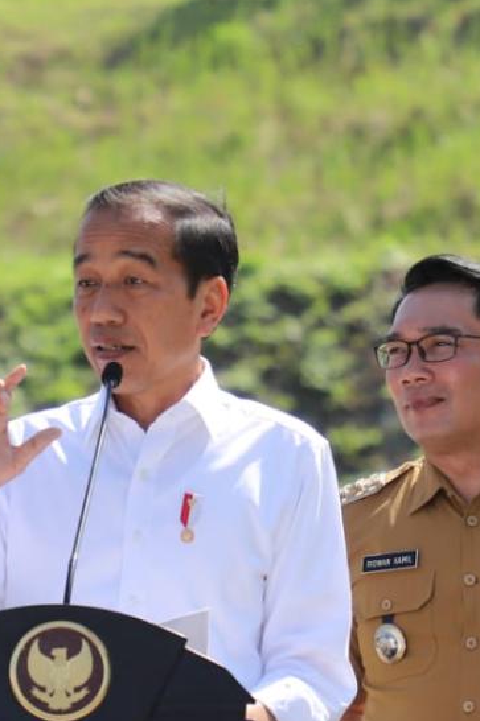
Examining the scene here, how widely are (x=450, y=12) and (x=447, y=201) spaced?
7.47m

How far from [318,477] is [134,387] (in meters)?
0.28

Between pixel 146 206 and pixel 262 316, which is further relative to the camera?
pixel 262 316

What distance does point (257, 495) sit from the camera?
5684 mm

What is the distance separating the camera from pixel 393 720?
683 cm

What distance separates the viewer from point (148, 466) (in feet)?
18.9

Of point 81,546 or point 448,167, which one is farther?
point 448,167

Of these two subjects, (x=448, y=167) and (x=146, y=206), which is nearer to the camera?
(x=146, y=206)

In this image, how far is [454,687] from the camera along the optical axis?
6.72 metres

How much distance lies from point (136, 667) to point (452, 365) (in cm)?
225

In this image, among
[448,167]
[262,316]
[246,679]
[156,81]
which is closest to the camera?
[246,679]

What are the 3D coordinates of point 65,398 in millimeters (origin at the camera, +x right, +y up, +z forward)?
(-853, -184, 20609)

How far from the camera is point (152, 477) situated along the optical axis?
18.9 ft

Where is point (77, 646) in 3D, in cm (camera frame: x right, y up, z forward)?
(-18, -32, 465)

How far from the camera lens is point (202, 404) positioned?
19.1 feet

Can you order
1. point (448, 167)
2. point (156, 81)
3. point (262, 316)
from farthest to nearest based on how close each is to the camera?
point (156, 81), point (448, 167), point (262, 316)

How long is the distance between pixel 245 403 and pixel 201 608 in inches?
22.6

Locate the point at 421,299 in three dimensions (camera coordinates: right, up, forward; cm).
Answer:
(30, 10, 693)

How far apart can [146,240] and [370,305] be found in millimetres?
15572

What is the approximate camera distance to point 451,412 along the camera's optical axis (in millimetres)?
6862

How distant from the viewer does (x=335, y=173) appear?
28578mm

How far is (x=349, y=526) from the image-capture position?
7254 mm

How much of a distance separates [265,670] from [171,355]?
50cm
